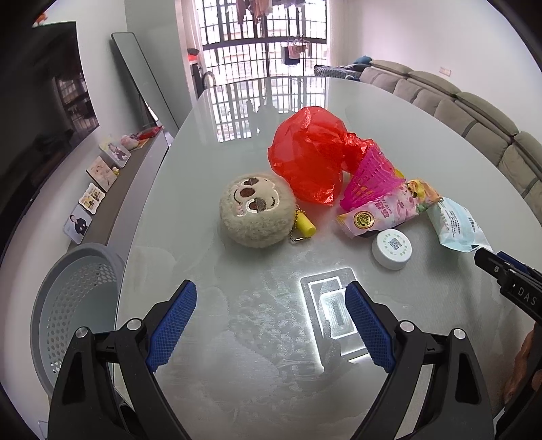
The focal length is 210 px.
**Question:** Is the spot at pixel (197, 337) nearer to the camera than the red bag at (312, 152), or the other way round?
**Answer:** The spot at pixel (197, 337), I think.

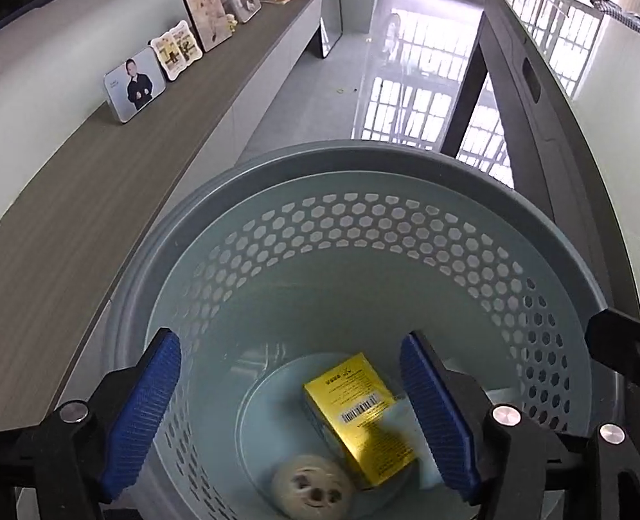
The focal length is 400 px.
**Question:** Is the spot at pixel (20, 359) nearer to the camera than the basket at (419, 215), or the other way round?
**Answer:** The basket at (419, 215), I think.

